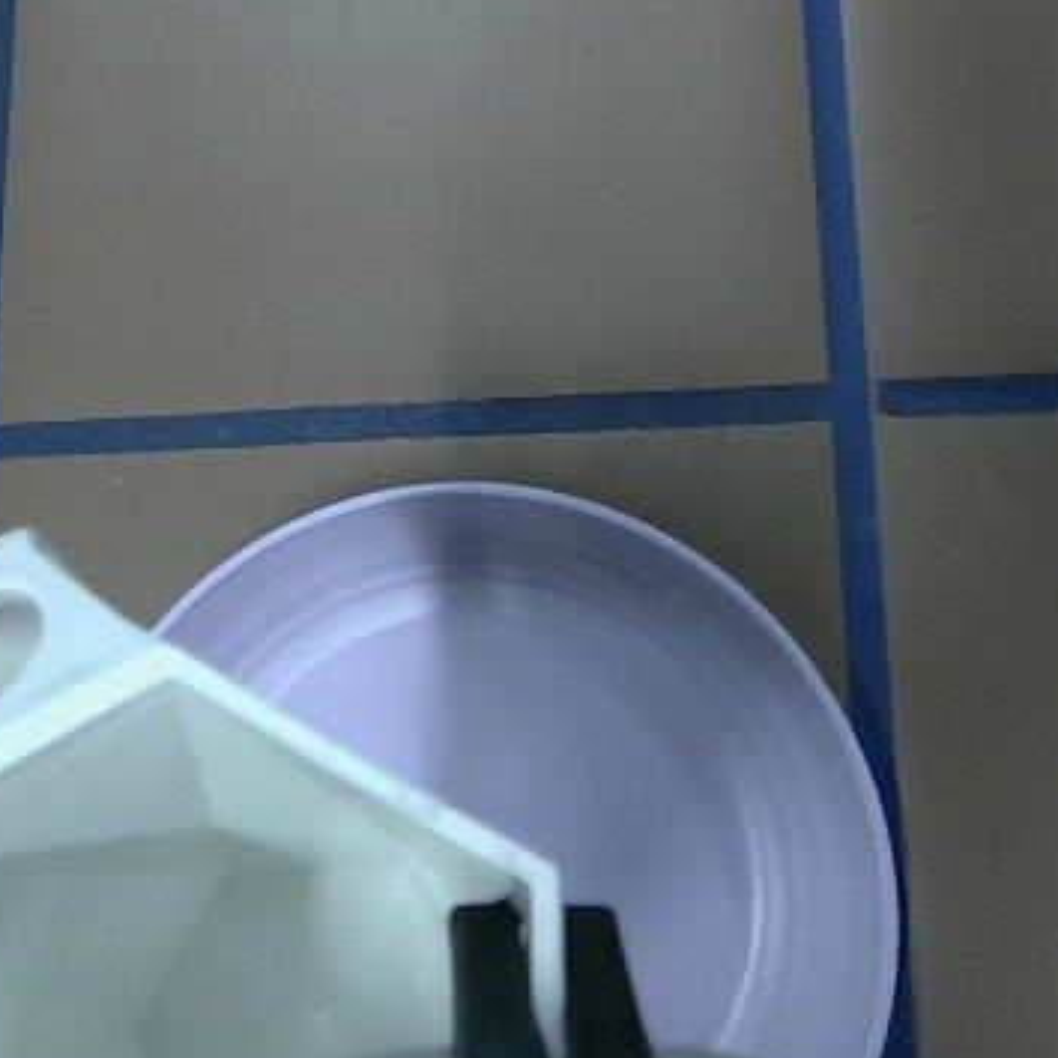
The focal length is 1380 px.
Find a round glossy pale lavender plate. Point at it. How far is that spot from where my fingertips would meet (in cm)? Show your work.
Where the fingertips would meet: at (548, 971), depth ≈ 16.0 cm
Round glossy pale lavender plate: at (670, 742), depth ≈ 33.9 cm
Ahead = object depth − fingertip depth = 33.9 − 16.0 = 17.9 cm
Right of the fingertips ≈ 4.3 cm
Down from the fingertips ≈ 0.9 cm
Distance = √(ahead² + right² + down²) = √(17.9² + 4.3² + 0.9²) = 18.4 cm
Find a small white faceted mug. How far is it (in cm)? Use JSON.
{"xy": [118, 922], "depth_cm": 20.0}
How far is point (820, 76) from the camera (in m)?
0.366
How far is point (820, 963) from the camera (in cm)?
32.0
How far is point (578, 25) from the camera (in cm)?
37.9
